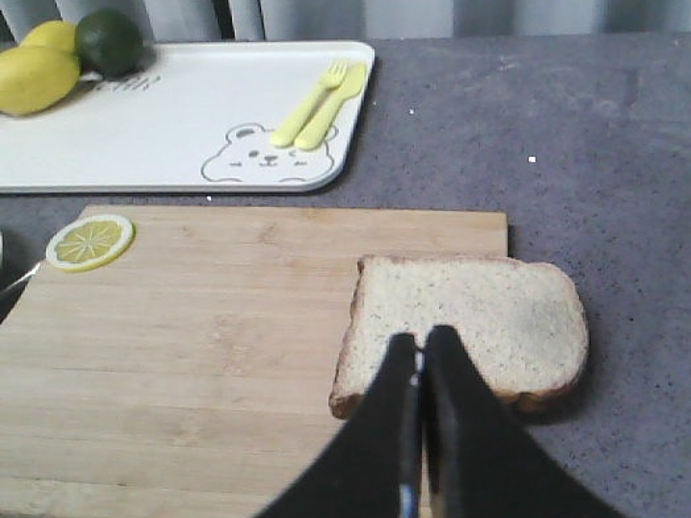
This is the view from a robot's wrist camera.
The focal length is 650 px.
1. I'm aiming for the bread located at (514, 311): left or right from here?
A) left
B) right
B
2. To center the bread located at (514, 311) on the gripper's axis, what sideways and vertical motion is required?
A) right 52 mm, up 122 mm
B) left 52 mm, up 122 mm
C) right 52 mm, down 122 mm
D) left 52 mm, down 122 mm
C
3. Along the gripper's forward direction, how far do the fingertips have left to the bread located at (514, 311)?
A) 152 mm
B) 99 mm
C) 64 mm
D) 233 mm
D
